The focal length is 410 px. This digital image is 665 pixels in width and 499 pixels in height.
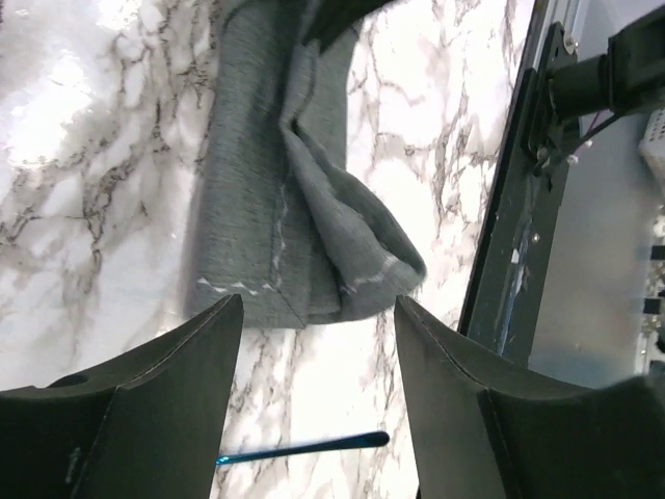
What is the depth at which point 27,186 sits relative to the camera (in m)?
0.178

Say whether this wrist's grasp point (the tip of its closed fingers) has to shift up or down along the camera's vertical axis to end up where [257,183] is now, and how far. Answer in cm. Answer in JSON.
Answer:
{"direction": "up", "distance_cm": 6.0}

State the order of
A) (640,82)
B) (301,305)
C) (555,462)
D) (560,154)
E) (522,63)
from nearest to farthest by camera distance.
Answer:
1. (555,462)
2. (301,305)
3. (640,82)
4. (522,63)
5. (560,154)

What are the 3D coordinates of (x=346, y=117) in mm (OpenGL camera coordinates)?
(8, 95, -283)

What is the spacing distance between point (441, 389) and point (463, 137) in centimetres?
35.3

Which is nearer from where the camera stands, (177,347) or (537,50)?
(177,347)

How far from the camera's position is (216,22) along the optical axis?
9.23 inches

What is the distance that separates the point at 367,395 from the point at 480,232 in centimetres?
20.4

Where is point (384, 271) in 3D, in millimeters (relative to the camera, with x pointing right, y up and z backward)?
(28, -10, -231)

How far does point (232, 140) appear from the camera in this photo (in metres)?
0.228

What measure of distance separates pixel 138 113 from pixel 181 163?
0.032 metres

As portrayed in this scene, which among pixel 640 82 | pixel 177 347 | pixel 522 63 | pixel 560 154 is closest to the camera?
pixel 177 347

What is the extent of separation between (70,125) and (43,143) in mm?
15

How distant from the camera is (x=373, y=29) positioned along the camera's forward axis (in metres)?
0.315

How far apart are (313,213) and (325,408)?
0.137 meters

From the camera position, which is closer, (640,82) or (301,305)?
(301,305)

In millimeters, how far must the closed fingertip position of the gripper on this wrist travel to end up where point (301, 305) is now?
95

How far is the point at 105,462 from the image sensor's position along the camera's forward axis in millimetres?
60

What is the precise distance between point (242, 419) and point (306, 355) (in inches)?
2.20

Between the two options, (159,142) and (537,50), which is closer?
(159,142)

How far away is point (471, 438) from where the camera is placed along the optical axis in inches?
2.52

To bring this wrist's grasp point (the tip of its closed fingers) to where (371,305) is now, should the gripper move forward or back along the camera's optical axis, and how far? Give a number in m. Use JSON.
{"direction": "forward", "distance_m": 0.095}

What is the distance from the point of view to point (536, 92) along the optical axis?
473 mm

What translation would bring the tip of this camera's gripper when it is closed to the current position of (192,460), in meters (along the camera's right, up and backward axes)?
(-0.027, -0.029, 0.055)

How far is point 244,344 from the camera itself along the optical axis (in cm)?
24.3

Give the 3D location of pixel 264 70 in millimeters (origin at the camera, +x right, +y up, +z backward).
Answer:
(-42, 109, -239)

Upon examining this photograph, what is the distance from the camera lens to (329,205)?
9.00 inches
